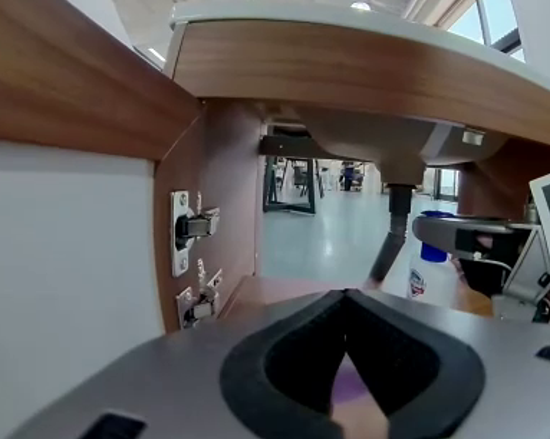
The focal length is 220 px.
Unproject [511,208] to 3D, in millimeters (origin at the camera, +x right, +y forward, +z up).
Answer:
(481, 280, -1)

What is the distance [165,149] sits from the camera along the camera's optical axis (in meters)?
0.14

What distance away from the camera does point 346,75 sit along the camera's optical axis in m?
0.13

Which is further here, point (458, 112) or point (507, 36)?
point (507, 36)

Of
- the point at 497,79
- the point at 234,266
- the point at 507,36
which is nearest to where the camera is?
the point at 497,79

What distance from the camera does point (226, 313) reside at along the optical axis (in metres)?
0.31

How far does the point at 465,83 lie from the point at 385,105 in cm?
8.6

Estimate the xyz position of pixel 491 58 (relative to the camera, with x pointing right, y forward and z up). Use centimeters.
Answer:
(19.9, 10.1, 15.2)

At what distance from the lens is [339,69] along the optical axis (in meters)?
0.13

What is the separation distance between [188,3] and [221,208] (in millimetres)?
226

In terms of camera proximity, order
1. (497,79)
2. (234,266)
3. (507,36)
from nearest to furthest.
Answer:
(497,79) → (234,266) → (507,36)

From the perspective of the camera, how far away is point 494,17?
1295 millimetres

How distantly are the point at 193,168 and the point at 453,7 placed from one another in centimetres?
587.4

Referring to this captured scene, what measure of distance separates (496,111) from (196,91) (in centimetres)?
26.4

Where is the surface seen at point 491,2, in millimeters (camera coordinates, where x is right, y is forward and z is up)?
(3259, 1207, 3501)

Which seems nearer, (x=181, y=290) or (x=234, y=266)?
(x=181, y=290)

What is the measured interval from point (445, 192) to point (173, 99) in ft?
15.71

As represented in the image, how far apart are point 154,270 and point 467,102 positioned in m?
0.27

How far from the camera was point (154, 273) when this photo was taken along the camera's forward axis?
0.14m

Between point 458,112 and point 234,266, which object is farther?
point 234,266

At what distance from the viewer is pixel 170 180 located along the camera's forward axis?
5.81 inches

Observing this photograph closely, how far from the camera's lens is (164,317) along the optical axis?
0.499 ft

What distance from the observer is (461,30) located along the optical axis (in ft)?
7.00
